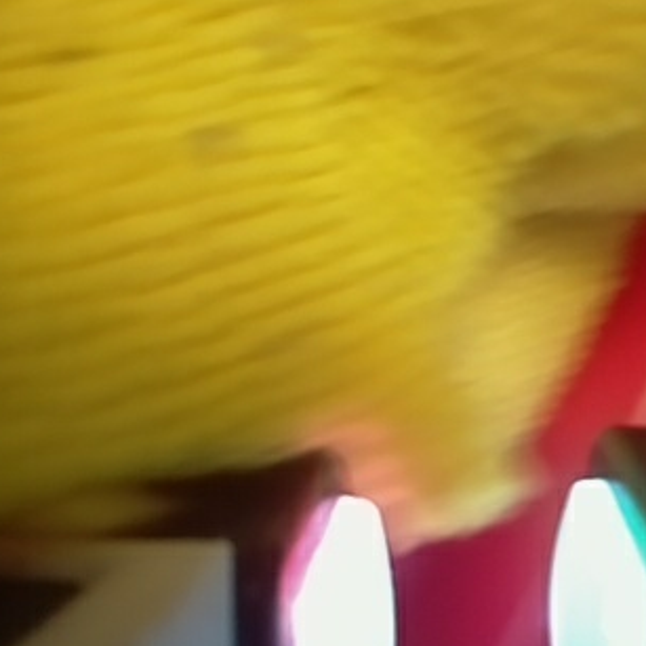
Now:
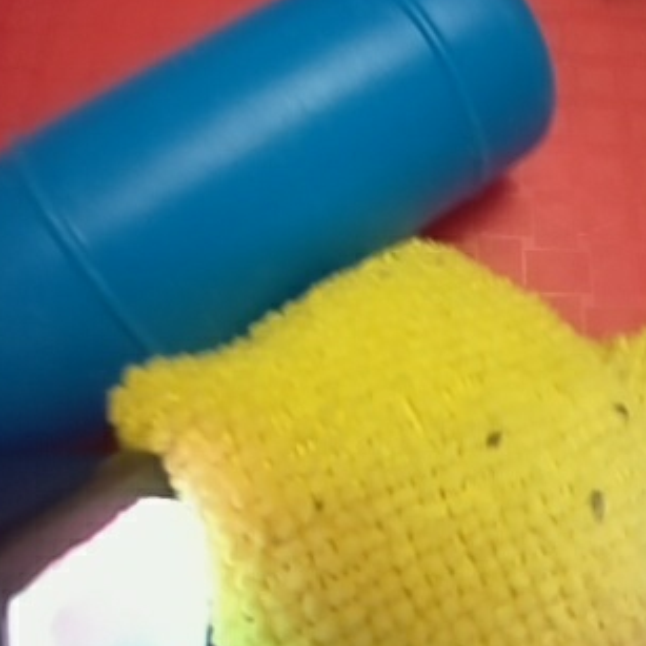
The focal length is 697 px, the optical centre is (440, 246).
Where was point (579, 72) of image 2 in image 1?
out of view
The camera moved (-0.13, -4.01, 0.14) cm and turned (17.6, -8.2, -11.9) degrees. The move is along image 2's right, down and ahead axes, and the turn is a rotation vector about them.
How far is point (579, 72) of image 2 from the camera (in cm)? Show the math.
Same point in image 1: out of view, so can't triangulate
Estimated depth ≈ 11.6 cm
